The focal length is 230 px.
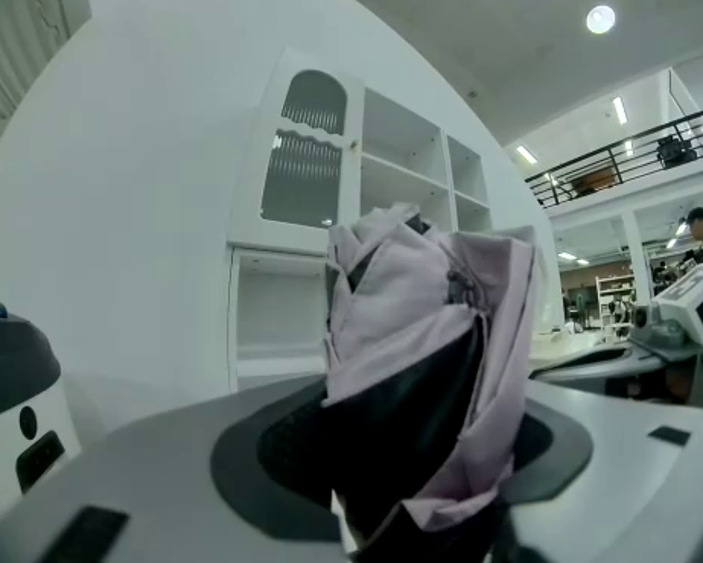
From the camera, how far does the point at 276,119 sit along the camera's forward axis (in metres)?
0.491

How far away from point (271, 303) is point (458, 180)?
1003mm

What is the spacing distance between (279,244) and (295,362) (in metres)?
0.275

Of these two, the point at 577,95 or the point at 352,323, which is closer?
the point at 352,323

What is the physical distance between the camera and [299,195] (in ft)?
1.659

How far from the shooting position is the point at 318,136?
0.537 m

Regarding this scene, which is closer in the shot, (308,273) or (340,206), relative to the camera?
(340,206)

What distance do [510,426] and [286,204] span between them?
1.711 feet

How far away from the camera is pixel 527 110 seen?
3.090 m

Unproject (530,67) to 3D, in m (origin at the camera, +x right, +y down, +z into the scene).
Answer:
(3.318, -4.245, 2.510)

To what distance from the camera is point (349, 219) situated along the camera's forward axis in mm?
548

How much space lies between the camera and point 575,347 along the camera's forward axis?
1.111 meters

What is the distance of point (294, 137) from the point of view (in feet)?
1.670

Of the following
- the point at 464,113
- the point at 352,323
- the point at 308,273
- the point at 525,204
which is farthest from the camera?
the point at 525,204

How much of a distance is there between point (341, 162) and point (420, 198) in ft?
1.341

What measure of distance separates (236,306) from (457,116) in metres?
1.820

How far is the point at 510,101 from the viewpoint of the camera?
3.262 m

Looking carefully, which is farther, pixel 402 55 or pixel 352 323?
pixel 402 55

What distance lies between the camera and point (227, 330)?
1.414ft

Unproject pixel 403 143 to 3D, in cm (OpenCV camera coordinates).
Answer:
(22.0, -62.9, 91.6)

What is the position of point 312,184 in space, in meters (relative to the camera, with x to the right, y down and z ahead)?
(-0.097, -0.226, 0.521)

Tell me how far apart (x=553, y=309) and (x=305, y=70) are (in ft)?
7.807

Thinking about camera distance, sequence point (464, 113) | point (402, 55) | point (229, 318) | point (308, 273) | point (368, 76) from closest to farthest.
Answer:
point (229, 318), point (308, 273), point (368, 76), point (402, 55), point (464, 113)
